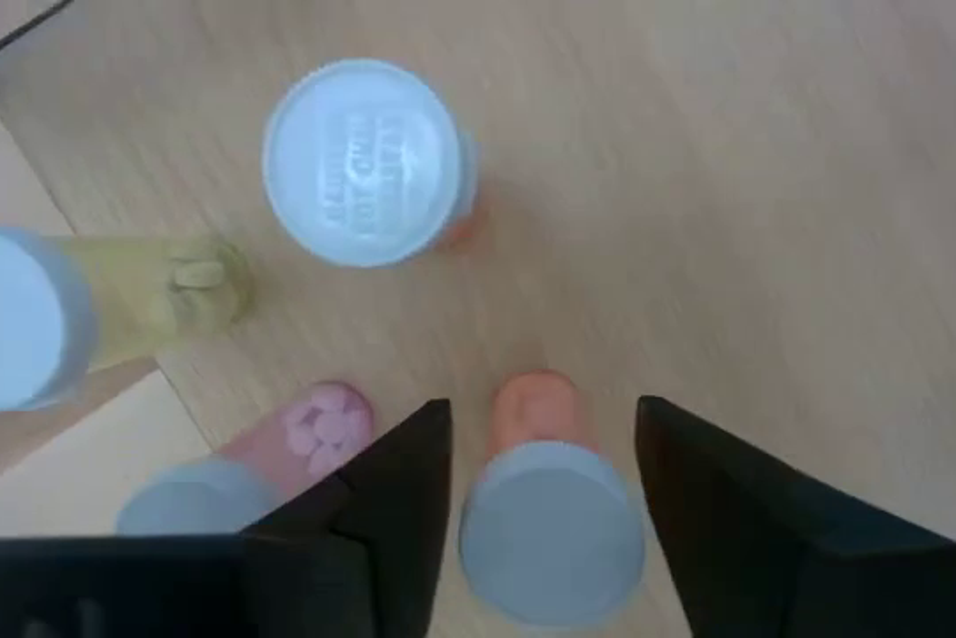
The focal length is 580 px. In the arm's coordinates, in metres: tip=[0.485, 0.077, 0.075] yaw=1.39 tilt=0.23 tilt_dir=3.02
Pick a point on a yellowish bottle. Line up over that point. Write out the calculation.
Yellowish bottle: pixel (45, 312)
Where the gripper would land: (543, 424)
Gap right in the picture ≈ -0.070 m
Gap up in the picture ≈ 0.025 m
Picture right, in the arm's axes = (cos(yaw), sin(yaw)) = (cos(1.39), sin(1.39)) = (0.180, 0.984)
Picture up, in the arm's axes = (-sin(yaw), cos(yaw)) = (-0.984, 0.180)
Move = gap right × picture right + gap up × picture up = -0.070 × (0.180, 0.984) + 0.025 × (-0.984, 0.180) = (-0.037, -0.064) m
Goal = tip + move = (0.485, 0.077) + (-0.037, -0.064) = (0.448, 0.013) m
Distance to move = √((-0.037)² + (-0.064)²) = 0.074 m
Lined up already (within 0.02 m)? 0.074 ≥ 0.02, so no
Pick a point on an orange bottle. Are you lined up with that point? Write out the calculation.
Orange bottle: pixel (547, 514)
Where the gripper would land: (543, 424)
Gap right in the picture ≈ -0.002 m
Gap up in the picture ≈ -0.002 m
Picture right, in the arm's axes = (cos(yaw), sin(yaw)) = (cos(1.39), sin(1.39)) = (0.180, 0.984)
Picture up, in the arm's axes = (-sin(yaw), cos(yaw)) = (-0.984, 0.180)
Move = gap right × picture right + gap up × picture up = -0.002 × (0.180, 0.984) + (-0.002) × (-0.984, 0.180) = (0.002, -0.002) m
Goal = tip + move = (0.485, 0.077) + (0.002, -0.002) = (0.487, 0.075) m
Distance to move = √(0.002² + (-0.002)²) = 0.003 m
Lined up (within 0.02 m)? 0.003 < 0.02, so yes
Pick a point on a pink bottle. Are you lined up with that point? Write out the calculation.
Pink bottle: pixel (282, 461)
Where the gripper would land: (543, 424)
Gap right in the picture ≈ -0.044 m
Gap up in the picture ≈ -0.002 m
Picture right, in the arm's axes = (cos(yaw), sin(yaw)) = (cos(1.39), sin(1.39)) = (0.180, 0.984)
Picture up, in the arm's axes = (-sin(yaw), cos(yaw)) = (-0.984, 0.180)
Move = gap right × picture right + gap up × picture up = -0.044 × (0.180, 0.984) + (-0.002) × (-0.984, 0.180) = (-0.006, -0.044) m
Goal = tip + move = (0.485, 0.077) + (-0.006, -0.044) = (0.479, 0.033) m
Distance to move = √((-0.006)² + (-0.044)²) = 0.044 m
Lined up (within 0.02 m)? 0.044 ≥ 0.02, so no
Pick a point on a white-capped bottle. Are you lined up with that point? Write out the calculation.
White-capped bottle: pixel (363, 165)
Where the gripper would land: (543, 424)
Gap right in the picture ≈ -0.024 m
Gap up in the picture ≈ 0.042 m
Picture right, in the arm's axes = (cos(yaw), sin(yaw)) = (cos(1.39), sin(1.39)) = (0.180, 0.984)
Picture up, in the arm's axes = (-sin(yaw), cos(yaw)) = (-0.984, 0.180)
Move = gap right × picture right + gap up × picture up = -0.024 × (0.180, 0.984) + 0.042 × (-0.984, 0.180) = (-0.046, -0.016) m
Goal = tip + move = (0.485, 0.077) + (-0.046, -0.016) = (0.439, 0.061) m
Distance to move = √((-0.046)² + (-0.016)²) = 0.049 m
Lined up (within 0.02 m)? 0.049 ≥ 0.02, so no
